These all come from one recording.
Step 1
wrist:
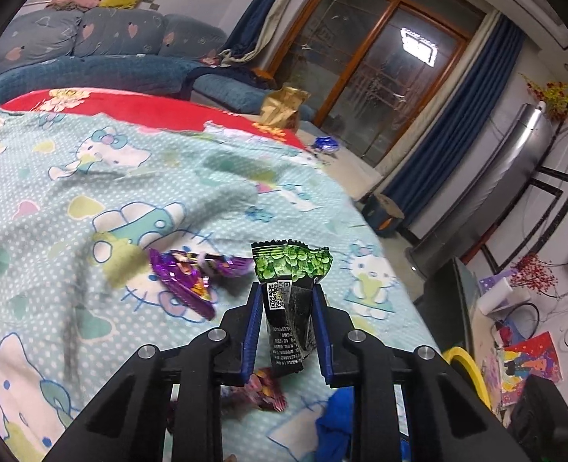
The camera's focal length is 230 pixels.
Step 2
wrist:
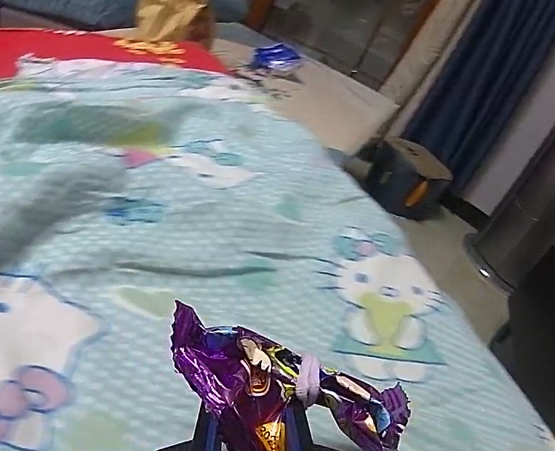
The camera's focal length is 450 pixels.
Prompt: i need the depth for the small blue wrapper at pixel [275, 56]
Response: 118.1 centimeters

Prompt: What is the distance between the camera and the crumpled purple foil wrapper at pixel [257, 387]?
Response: 10.3 centimeters

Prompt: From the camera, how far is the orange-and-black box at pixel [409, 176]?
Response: 172.1 centimeters

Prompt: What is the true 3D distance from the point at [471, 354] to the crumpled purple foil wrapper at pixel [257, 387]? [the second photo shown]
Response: 20.5 centimeters

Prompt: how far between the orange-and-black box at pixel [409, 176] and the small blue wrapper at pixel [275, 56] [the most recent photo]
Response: 79.9 centimeters

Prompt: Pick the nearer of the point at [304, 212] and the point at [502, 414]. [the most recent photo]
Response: the point at [502, 414]

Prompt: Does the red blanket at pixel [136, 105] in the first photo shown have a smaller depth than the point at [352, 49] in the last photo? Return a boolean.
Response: true

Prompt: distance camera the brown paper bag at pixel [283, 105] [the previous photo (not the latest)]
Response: 85.4 centimeters

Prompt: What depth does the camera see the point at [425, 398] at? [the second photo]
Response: 21.4 centimeters

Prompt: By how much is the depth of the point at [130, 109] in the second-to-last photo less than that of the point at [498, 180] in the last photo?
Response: 169.6 centimeters

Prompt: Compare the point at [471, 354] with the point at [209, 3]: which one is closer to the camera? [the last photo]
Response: the point at [471, 354]

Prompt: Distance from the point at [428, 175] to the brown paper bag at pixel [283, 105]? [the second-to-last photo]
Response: 145.1 centimeters

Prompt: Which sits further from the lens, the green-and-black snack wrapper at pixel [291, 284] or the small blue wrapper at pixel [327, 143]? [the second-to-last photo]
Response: the small blue wrapper

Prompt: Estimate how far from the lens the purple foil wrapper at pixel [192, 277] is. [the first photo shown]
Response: 15.5 centimeters

